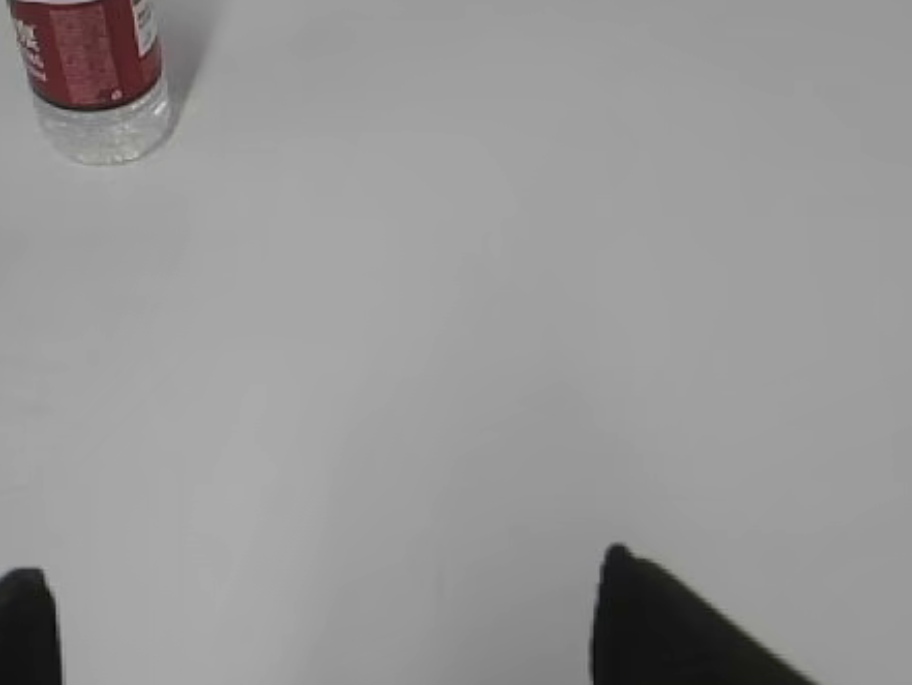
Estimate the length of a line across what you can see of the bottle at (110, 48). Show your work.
Real span ≈ 5.8 cm
Endpoints: (25, 63), (157, 41)
Span in the image = √((157 - 25)² + (63 - 41)²) = 134 px
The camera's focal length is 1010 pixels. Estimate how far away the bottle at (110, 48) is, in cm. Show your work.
Distance = focal length · real span / span in the image = 1010 · 5.8 / 134 = 43.7 cm
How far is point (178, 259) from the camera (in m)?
0.455
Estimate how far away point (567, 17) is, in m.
0.566
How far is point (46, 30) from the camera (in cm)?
42.8
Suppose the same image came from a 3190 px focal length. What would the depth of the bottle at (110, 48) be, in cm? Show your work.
Distance = focal length · real span / span in the image = 3190 · 5.8 / 134 = 138.1 cm
